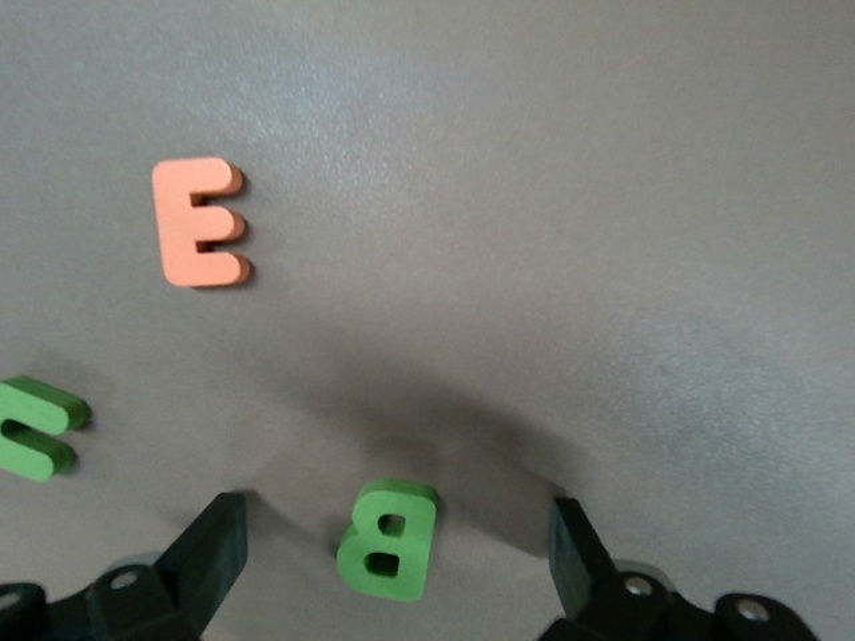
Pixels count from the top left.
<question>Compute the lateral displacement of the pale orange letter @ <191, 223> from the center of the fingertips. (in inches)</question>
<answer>2.0 in to the left.</answer>
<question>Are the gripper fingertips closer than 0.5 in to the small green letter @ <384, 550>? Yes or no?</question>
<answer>No.</answer>
